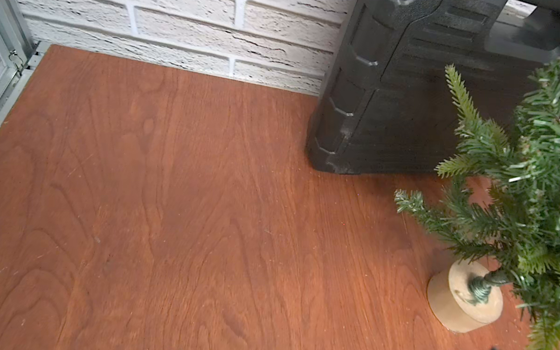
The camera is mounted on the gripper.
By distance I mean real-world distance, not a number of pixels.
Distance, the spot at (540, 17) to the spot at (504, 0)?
124 millimetres
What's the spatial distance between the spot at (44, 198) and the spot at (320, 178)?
312 millimetres
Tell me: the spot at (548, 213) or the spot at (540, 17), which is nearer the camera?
the spot at (548, 213)
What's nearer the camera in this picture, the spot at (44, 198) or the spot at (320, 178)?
the spot at (44, 198)
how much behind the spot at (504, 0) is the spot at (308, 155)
187 millimetres
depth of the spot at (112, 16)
493 millimetres
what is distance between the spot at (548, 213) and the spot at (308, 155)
303 millimetres
